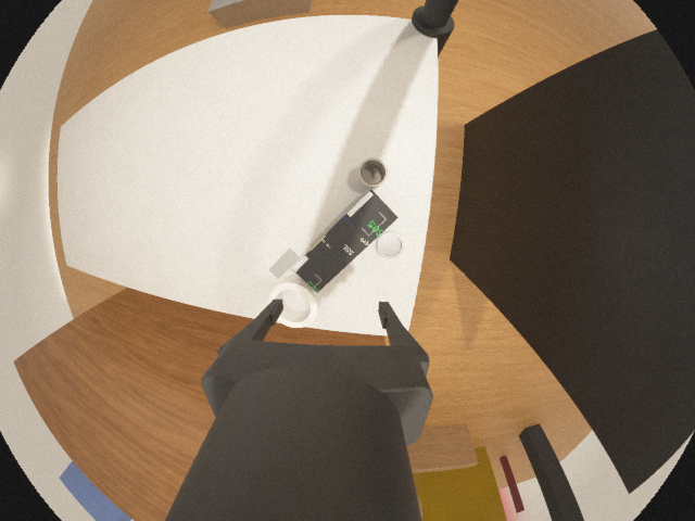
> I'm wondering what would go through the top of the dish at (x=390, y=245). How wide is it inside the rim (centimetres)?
4.2
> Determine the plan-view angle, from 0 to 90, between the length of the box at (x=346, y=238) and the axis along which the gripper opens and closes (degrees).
46
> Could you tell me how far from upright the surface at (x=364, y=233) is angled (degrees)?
90
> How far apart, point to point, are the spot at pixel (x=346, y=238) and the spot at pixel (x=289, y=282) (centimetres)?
14.7
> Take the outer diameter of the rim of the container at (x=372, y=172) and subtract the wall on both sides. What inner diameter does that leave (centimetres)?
4.1
